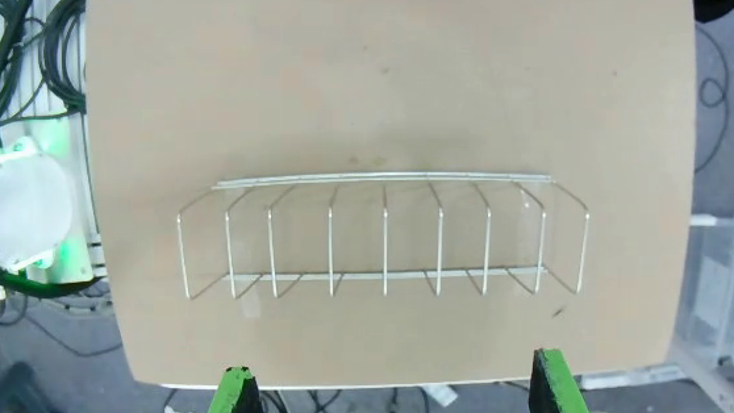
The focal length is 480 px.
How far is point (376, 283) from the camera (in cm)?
43.9
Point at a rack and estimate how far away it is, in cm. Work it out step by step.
Position in the image: (334, 229)
Edge pixels: (382, 173), (384, 295)
Size in the image = √((384 - 382)² + (295 - 173)²) = 122 px
True size ≈ 10.8 cm
Depth = focal length · true size / size in the image = 480 · 10.8 / 122 = 42.5 cm
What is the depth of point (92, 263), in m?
0.558
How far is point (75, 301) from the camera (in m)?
1.324
